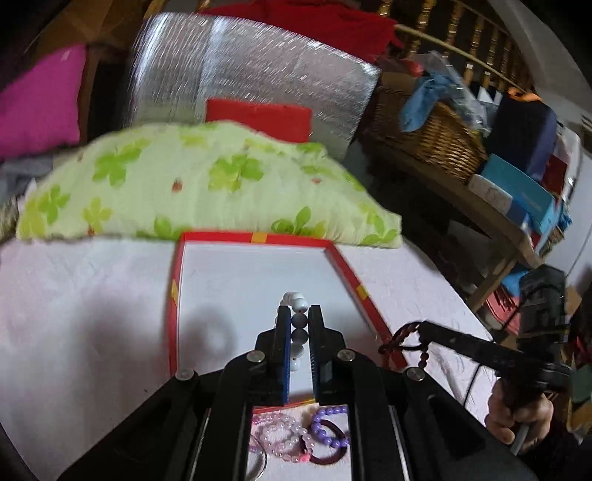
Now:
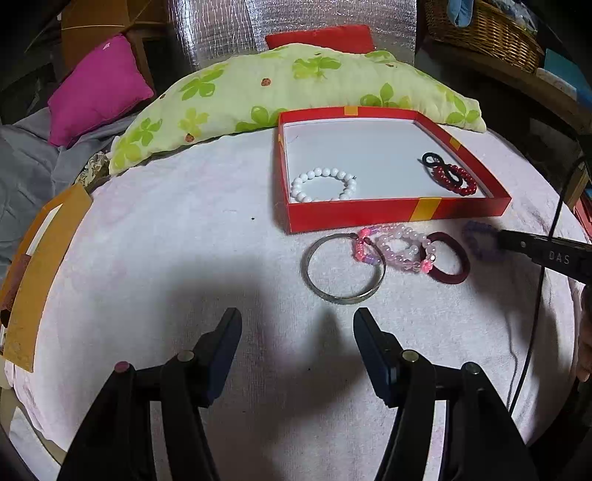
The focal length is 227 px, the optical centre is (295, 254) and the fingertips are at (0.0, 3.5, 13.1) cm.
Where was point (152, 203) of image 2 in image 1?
[50, 325]
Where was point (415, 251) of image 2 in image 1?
[296, 442]
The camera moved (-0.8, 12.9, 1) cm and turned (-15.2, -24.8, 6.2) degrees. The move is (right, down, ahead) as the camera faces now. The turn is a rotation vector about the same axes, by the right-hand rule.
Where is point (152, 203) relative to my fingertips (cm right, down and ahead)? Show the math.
In image 1: (50, 325)
Lens distortion: too large to triangulate
Depth by eye ≈ 26.1 cm
Right of the camera ≈ -19.7 cm
Down from the camera ≈ -6.9 cm
Offset = (right, down, depth) − fingertips = (-19.7, -6.9, 26.1) − (0.0, 3.5, 13.1) = (-19.7, -10.4, 13.0) cm
If I closed now, would that point be between the fingertips? no
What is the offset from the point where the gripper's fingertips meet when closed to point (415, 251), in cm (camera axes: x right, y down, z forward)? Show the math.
In image 1: (296, 442)
Lens distortion: too large to triangulate
Depth by eye ≈ 17.4 cm
Right of the camera ≈ 10.2 cm
Down from the camera ≈ -0.2 cm
Offset = (right, down, depth) − fingertips = (10.2, -0.2, 17.4) − (0.0, 3.5, 13.1) = (10.2, -3.7, 4.3) cm
If I closed now, would that point be between the fingertips? no
